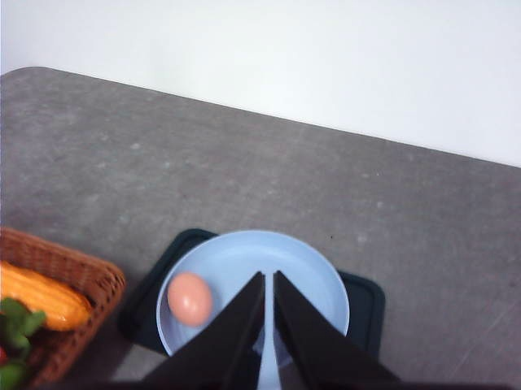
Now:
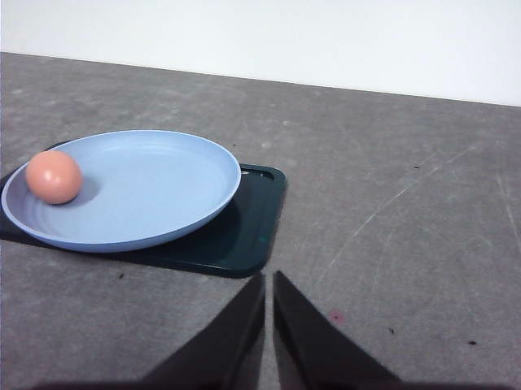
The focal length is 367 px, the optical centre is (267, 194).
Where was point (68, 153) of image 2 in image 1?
[198, 257]
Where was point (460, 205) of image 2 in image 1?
out of view
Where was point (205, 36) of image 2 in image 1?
[303, 89]
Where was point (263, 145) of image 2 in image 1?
[359, 238]
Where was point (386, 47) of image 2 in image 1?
[491, 119]
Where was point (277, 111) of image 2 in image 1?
[370, 186]
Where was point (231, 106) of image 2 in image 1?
[326, 175]
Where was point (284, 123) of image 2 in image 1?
[378, 205]
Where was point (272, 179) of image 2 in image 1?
[373, 297]
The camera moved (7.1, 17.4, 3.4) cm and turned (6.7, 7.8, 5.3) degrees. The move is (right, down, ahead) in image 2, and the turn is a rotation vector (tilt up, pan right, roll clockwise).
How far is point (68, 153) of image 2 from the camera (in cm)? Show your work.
Same point in image 1: (198, 257)
Lens distortion: small
Corrected for the turn = (198, 257) rotated by (-6.7, -7.8, -5.3) degrees = (150, 314)
Parallax in y = 314 − 153 = 161 px
Pixels from centre = 314 − 194 = 120 px
Depth = (focal length × move down − pixels from centre × move ahead) ÷ parallax = (367 × 17.4 − 120 × 3.4) ÷ 161 = (6385.8 − 408) ÷ 161 = 5977.8 ÷ 161 = 37.1 cm
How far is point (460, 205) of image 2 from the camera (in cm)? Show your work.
Same point in image 1: out of view, so can't triangulate
Depth ≈ 38.0 cm
